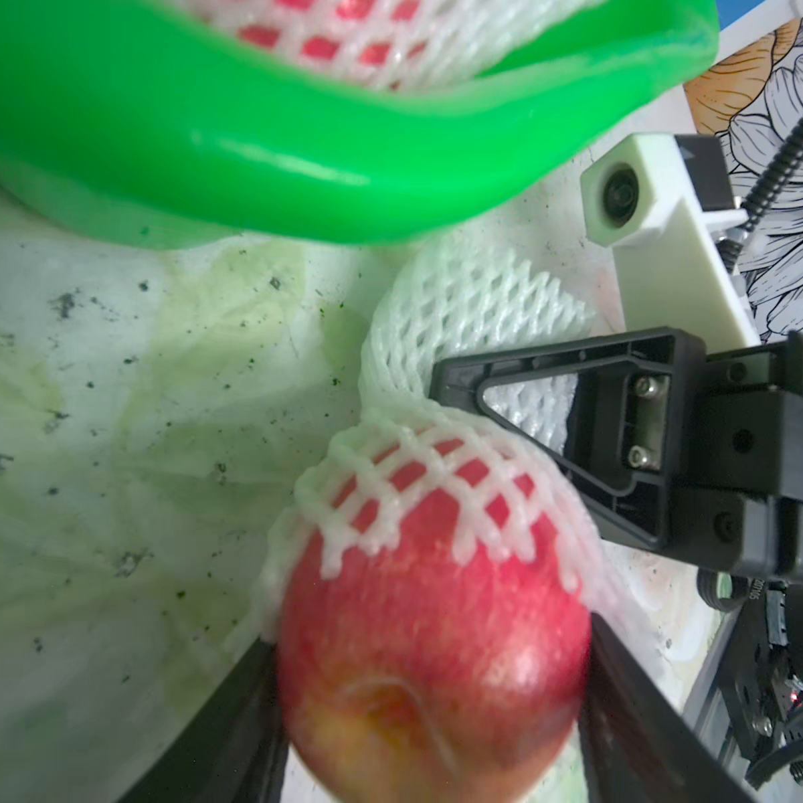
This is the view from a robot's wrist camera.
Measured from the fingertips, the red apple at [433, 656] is 3.0 centimeters away.
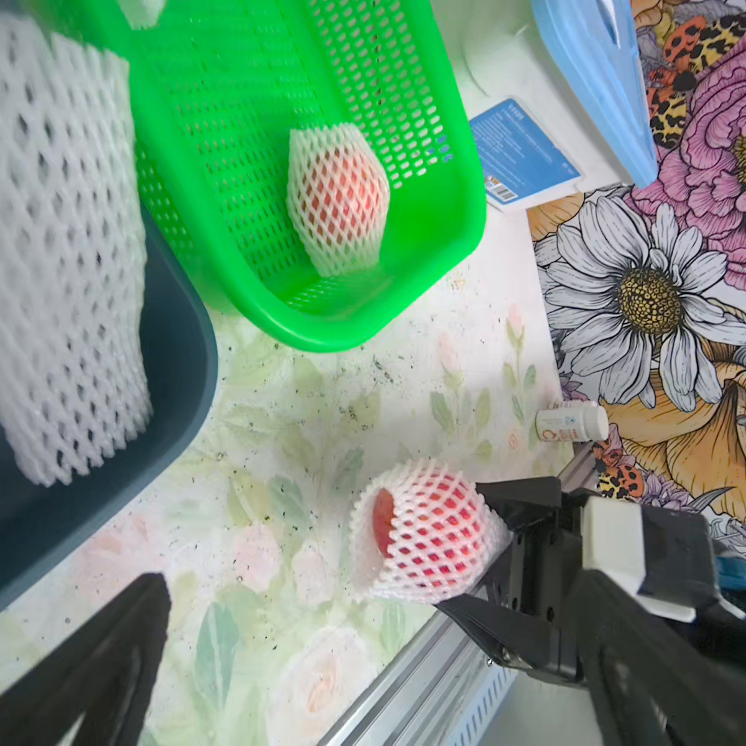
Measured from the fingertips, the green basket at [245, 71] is 34.0 centimeters away.
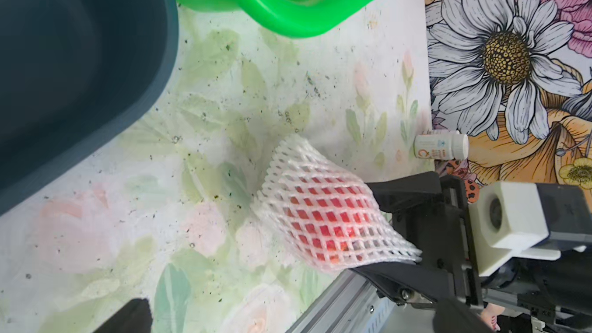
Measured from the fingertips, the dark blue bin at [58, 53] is 15.9 centimeters away.
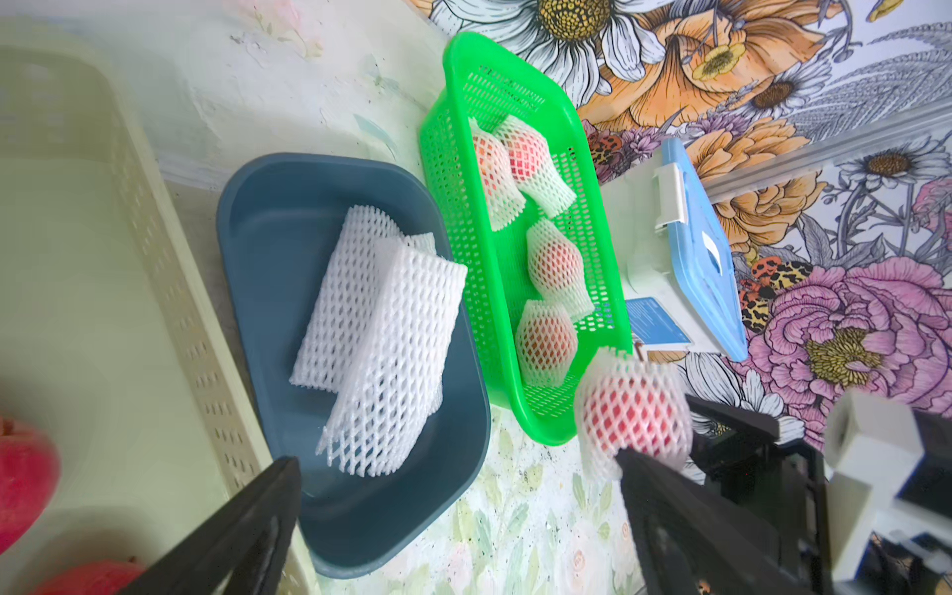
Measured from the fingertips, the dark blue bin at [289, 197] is 23.0 centimeters away.
